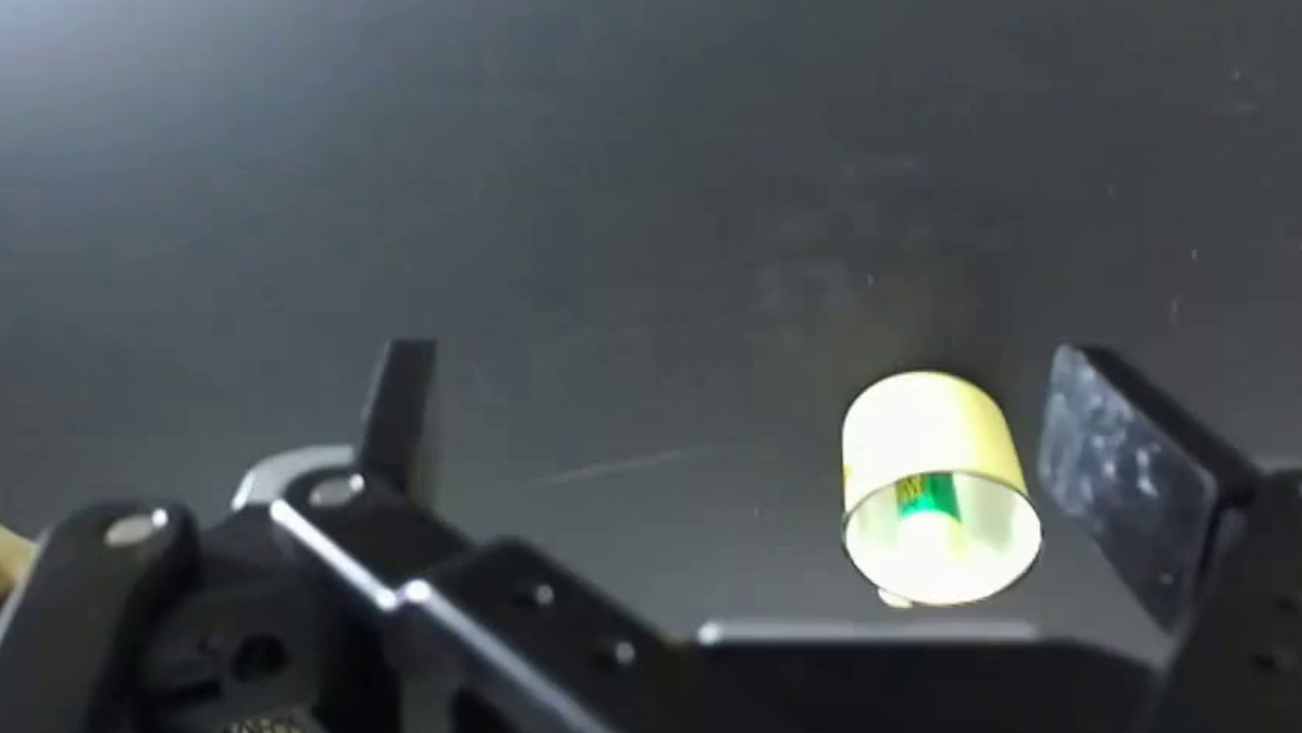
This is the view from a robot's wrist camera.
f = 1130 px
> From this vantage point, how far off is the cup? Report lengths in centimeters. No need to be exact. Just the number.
58
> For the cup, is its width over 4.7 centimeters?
yes
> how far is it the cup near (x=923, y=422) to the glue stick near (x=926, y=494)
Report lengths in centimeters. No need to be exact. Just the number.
4
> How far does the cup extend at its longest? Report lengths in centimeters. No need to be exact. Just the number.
12
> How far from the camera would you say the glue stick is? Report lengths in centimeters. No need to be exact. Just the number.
55
